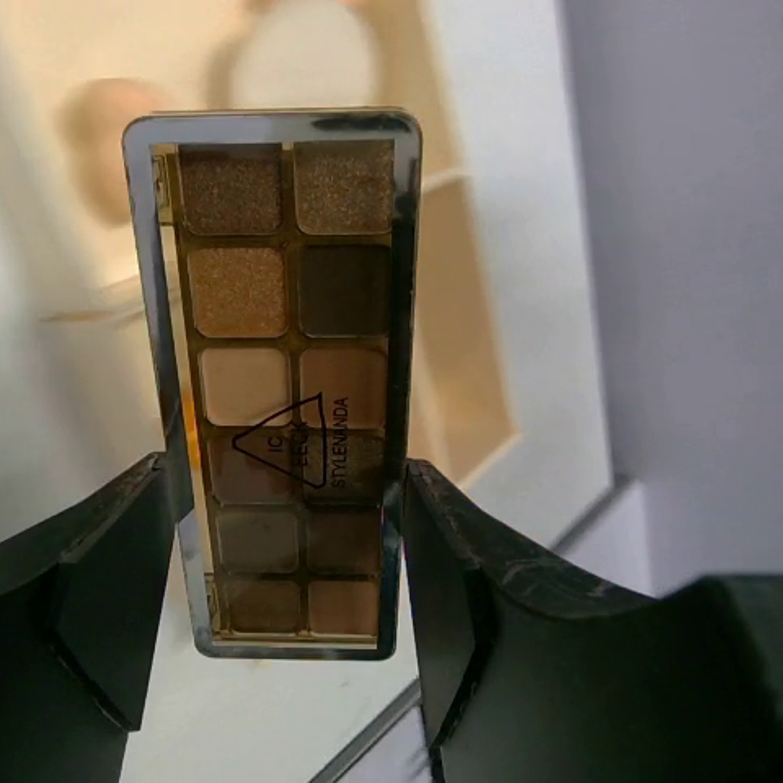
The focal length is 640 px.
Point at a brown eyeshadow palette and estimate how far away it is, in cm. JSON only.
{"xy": [276, 219], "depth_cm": 11.6}
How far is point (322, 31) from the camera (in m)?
0.313
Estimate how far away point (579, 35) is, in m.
0.570
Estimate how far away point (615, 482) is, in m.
0.695
